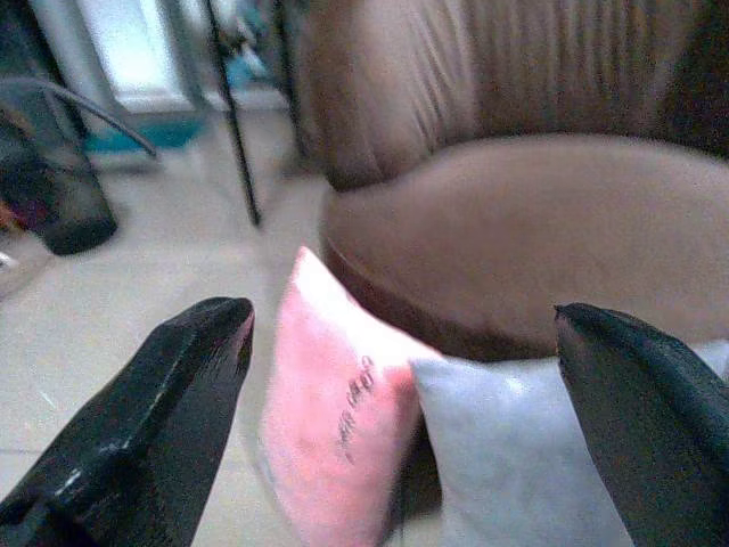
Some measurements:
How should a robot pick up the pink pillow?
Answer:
Pinch a soft edge or corner firmly enough that the fabric doesn't slip, then lift slowly.
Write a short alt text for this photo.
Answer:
Gripper facing pillows beside a brown sofa
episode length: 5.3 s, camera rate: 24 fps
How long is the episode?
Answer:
5.3 s
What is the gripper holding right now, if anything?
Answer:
Nothing that can be seen
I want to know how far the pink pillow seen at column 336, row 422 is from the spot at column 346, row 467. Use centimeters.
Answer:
6.0 cm
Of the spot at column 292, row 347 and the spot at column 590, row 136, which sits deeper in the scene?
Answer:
the spot at column 590, row 136
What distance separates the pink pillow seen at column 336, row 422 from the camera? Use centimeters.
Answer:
52.0 cm
